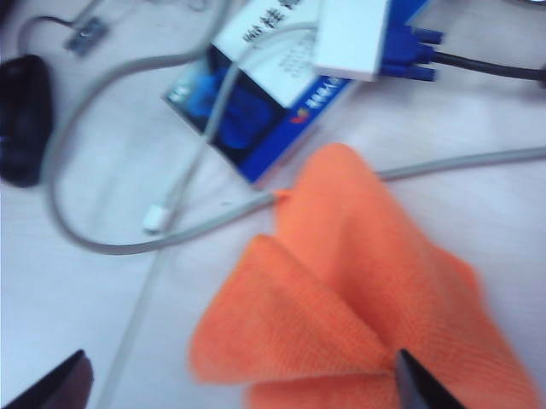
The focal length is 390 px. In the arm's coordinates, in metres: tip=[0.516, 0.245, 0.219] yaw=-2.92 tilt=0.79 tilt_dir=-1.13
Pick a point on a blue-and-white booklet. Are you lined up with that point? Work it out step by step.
Blue-and-white booklet: pixel (256, 103)
Spot straight below the gripper: (321, 315)
Gap right in the image ≈ -0.039 m
Gap up in the image ≈ 0.139 m
Image right, in the arm's axes = (cos(yaw), sin(yaw)) = (cos(-2.92), sin(-2.92)) = (-0.976, -0.220)
Image up, in the arm's axes = (-sin(yaw), cos(yaw)) = (0.220, -0.976)
Move = gap right · image right + gap up · image up = -0.039 · (-0.976, -0.220) + 0.139 · (0.220, -0.976) = (0.069, -0.127) m
New position = tip + move = (0.516, 0.245) + (0.069, -0.127) = (0.585, 0.118) m
Length of the move = √(0.069² + (-0.127)²) = 0.145 m
Lined up (within 0.02 m)? 0.145 ≥ 0.02, so no
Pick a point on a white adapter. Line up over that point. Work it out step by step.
White adapter: pixel (349, 39)
Spot straight below the gripper: (321, 315)
Gap right in the image ≈ 0.024 m
Gap up in the image ≈ 0.170 m
Image right, in the arm's axes = (cos(yaw), sin(yaw)) = (cos(-2.92), sin(-2.92)) = (-0.976, -0.220)
Image up, in the arm's axes = (-sin(yaw), cos(yaw)) = (0.220, -0.976)
Move = gap right · image right + gap up · image up = 0.024 · (-0.976, -0.220) + 0.170 · (0.220, -0.976) = (0.014, -0.171) m
New position = tip + move = (0.516, 0.245) + (0.014, -0.171) = (0.530, 0.074) m
Length of the move = √(0.014² + (-0.171)²) = 0.172 m
Lined up before the move (within 0.02 m)? 0.172 ≥ 0.02, so no
